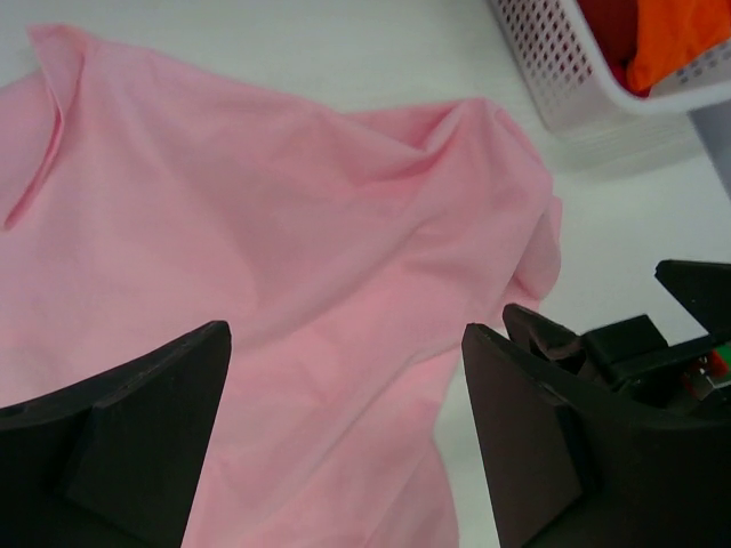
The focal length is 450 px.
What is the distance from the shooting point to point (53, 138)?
0.311 metres

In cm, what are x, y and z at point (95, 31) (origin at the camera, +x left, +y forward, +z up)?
(20.3, 33.7, 19.1)

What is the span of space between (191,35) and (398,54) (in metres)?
0.182

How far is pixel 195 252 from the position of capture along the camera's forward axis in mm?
323

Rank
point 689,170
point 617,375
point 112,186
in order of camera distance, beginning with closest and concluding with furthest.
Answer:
point 617,375 < point 112,186 < point 689,170

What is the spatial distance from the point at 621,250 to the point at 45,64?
1.699 feet

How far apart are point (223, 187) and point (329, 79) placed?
5.47 inches

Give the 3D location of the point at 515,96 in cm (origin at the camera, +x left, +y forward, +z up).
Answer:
(-15.5, 44.4, 18.5)

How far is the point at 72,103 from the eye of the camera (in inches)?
12.62

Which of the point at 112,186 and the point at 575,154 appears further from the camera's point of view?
the point at 575,154

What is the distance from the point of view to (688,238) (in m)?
0.468

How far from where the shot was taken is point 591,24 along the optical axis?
0.408 metres

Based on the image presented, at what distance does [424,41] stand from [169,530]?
44.5cm

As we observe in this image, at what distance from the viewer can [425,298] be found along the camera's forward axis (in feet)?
1.186

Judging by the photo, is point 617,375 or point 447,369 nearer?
point 617,375

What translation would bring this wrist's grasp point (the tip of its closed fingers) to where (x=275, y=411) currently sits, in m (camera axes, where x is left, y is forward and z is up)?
(0.054, 0.165, -0.075)

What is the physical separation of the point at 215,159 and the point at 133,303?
0.124m

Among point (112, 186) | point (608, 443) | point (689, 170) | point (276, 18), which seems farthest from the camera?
point (689, 170)

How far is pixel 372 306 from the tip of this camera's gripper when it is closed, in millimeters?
204

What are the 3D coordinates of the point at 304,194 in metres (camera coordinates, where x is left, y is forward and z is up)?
(0.045, 0.357, 0.069)

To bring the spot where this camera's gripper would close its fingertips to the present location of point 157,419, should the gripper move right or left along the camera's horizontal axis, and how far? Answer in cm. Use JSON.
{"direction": "left", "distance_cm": 4.0}

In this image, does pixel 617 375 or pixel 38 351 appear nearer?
pixel 617 375

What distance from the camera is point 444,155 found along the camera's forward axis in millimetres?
362

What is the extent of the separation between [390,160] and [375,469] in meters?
0.241

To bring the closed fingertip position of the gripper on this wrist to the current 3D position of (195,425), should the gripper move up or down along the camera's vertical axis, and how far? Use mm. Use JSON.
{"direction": "down", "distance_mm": 22}

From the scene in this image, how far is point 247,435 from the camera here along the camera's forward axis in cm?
30.5

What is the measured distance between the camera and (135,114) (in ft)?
1.089
